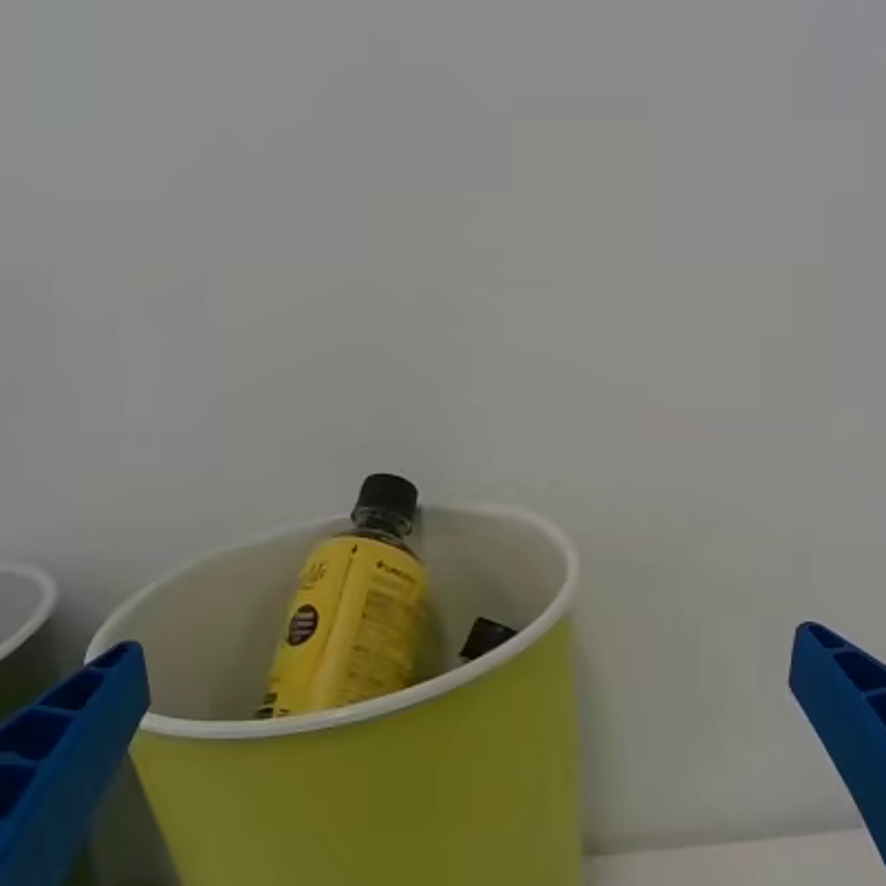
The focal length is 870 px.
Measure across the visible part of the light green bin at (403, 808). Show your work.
Real span ≈ 17.0 cm
Opposite edges: (152, 814), (577, 804)
Span in the image = √((577 - 152)² + (814 - 804)²) = 425 px
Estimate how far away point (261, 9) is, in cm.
40.1
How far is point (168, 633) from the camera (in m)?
0.406
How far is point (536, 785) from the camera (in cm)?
32.6
